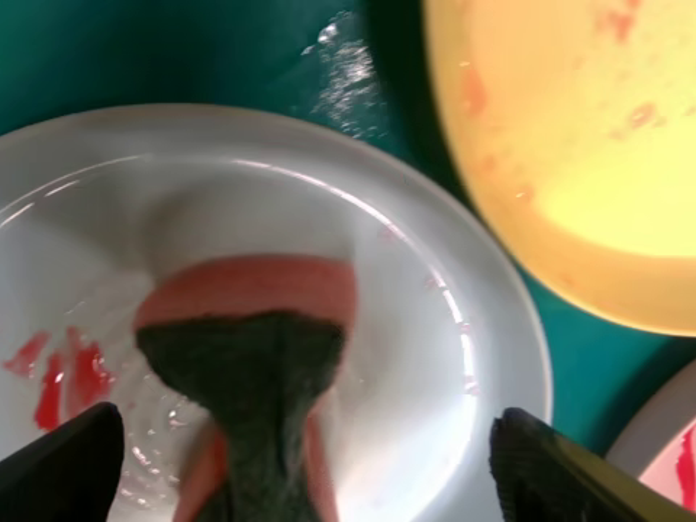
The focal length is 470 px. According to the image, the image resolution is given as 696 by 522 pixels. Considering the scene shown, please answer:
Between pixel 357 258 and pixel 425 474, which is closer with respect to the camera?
pixel 357 258

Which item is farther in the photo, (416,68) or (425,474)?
(425,474)

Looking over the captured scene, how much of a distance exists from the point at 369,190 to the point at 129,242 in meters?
0.062

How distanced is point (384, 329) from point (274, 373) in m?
0.047

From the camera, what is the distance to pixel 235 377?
0.099 m

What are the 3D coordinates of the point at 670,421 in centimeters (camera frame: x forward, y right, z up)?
(15.2, 9.9, -4.9)

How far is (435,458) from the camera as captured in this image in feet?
0.524

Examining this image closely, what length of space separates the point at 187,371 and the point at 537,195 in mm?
99

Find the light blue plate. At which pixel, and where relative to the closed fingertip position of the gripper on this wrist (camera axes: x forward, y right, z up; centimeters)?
[453,361], offset (5.1, 4.1, 0.3)

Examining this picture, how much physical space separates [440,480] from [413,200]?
101 millimetres

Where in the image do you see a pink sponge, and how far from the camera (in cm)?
(257, 361), 9.9 cm

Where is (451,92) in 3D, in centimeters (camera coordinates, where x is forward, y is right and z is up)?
(11.1, 2.4, 3.9)

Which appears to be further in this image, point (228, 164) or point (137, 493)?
point (137, 493)

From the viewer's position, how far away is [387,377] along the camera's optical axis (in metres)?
0.145

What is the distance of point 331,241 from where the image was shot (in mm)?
125

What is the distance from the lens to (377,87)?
0.112m

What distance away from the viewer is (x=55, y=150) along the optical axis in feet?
0.323

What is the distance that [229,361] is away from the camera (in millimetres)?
98

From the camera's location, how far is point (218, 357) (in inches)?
3.85
